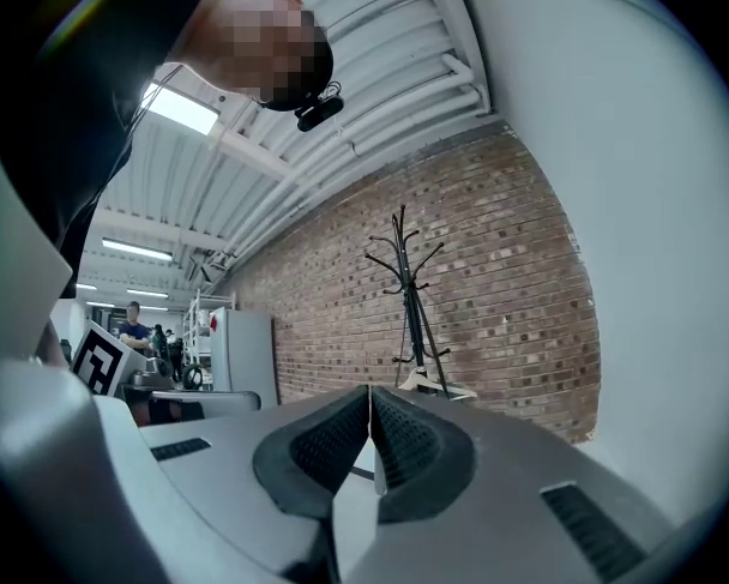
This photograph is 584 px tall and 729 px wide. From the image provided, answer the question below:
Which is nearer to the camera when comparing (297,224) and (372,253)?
(372,253)

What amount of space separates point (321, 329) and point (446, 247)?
116.3cm

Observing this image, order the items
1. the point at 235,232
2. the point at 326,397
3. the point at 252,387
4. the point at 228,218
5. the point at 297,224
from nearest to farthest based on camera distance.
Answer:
the point at 326,397 → the point at 252,387 → the point at 297,224 → the point at 228,218 → the point at 235,232

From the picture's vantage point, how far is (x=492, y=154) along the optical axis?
2.963ft

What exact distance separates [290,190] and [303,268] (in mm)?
794

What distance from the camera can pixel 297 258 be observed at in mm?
1862

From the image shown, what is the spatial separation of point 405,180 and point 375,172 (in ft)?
1.14

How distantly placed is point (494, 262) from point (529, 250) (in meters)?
0.21

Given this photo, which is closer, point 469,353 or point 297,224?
point 469,353

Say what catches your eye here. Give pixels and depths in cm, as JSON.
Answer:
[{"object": "coat rack", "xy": [408, 287], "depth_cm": 75.3}]

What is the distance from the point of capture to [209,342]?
2.04 metres

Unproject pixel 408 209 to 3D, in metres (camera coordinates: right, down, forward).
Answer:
(0.313, -0.597, 1.217)

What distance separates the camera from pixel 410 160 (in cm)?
126.0

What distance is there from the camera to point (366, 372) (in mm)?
1231

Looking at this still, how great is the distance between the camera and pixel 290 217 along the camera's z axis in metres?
1.90

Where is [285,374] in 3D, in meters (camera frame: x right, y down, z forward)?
(-0.845, 0.883, 1.755)

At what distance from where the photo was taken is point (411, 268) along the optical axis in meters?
1.15

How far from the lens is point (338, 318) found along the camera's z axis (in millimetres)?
1433
